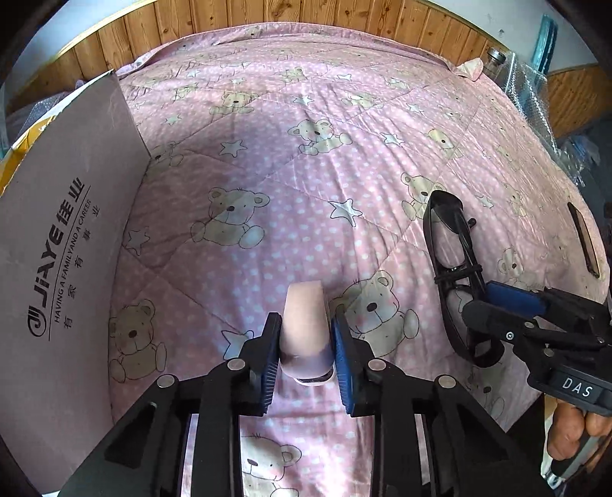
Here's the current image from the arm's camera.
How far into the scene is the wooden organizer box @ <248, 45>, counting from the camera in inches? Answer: I can't see the wooden organizer box here.
